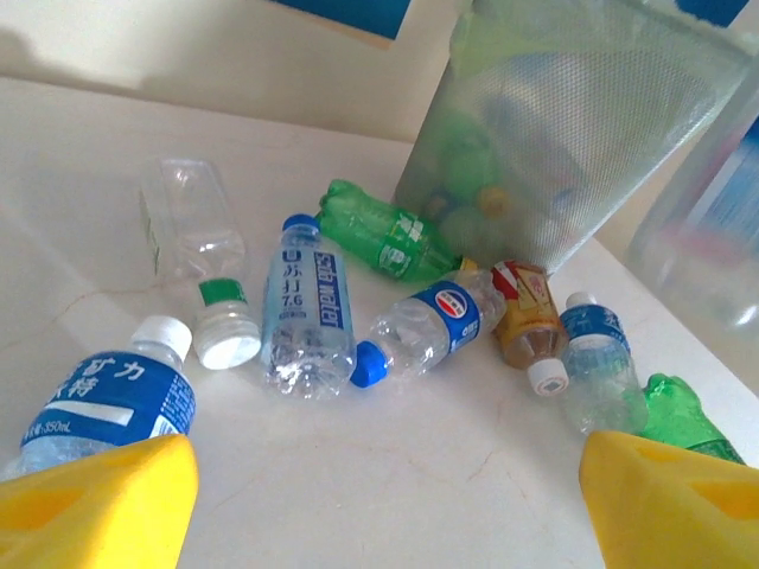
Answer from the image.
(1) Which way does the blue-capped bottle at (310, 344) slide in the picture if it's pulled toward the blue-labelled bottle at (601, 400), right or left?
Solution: right
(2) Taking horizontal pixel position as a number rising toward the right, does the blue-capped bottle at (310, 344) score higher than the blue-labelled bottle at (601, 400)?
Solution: no
